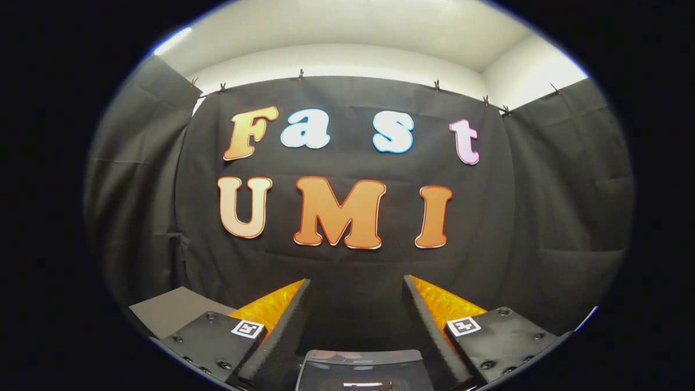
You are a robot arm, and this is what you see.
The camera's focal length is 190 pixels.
Question: What's the camera depth reading for the surface at (371, 95)?
A) 768 millimetres
B) 8031 millimetres
C) 3673 millimetres
D) 1680 millimetres
Answer: A)

Question: Which is at less depth: the surface at (443, 76) or the surface at (500, 269)?
A) the surface at (443, 76)
B) the surface at (500, 269)
Answer: B)

Question: Give the 3D distance separating the surface at (282, 161) and the surface at (395, 276).
A) 302 millimetres
B) 731 millimetres
C) 469 millimetres
Answer: B)

Question: Tell me how far into the scene the surface at (282, 161) sits, measured from the camera.
A) 372 millimetres
B) 729 millimetres
Answer: B)

Question: Let me know the depth of the surface at (386, 72).
A) 1672 millimetres
B) 824 millimetres
C) 406 millimetres
D) 200 millimetres
Answer: B)

Question: distance from camera to the surface at (395, 276)?
A) 715 millimetres
B) 1544 millimetres
Answer: A)

